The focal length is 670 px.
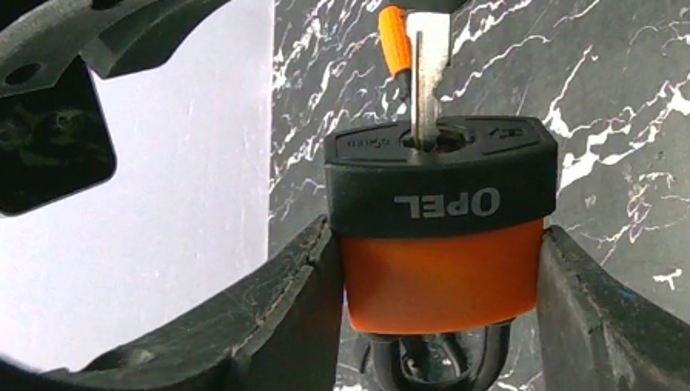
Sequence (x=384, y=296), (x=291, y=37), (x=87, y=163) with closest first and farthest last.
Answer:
(x=384, y=296) → (x=87, y=163) → (x=291, y=37)

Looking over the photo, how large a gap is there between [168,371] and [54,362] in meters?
0.704

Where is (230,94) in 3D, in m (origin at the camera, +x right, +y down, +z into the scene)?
(-0.139, -0.128, 0.862)

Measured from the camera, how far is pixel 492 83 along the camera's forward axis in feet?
1.415

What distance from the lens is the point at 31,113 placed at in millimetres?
195

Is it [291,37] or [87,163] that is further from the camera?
[291,37]

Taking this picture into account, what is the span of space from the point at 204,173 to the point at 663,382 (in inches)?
31.04

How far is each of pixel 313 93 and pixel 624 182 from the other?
0.469 meters

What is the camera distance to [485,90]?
43.6cm

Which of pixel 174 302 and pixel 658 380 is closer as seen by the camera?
pixel 658 380

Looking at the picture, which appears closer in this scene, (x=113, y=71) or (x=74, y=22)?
(x=74, y=22)

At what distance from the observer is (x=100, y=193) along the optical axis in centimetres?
76.6

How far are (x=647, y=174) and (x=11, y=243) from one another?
2.063 ft

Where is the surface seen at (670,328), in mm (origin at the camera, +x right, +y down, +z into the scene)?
(42, 18, 82)

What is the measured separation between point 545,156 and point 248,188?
73.2cm

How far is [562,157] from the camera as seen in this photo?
36.0 cm

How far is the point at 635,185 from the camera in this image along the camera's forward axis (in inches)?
12.22

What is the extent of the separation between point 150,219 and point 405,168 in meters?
0.697

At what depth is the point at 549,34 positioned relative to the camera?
0.381m

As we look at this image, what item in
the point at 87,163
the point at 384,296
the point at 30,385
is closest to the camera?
the point at 30,385

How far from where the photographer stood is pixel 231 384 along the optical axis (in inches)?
2.83

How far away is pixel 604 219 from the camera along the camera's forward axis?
12.90 inches

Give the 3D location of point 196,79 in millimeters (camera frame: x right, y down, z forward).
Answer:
(-178, -144, 848)
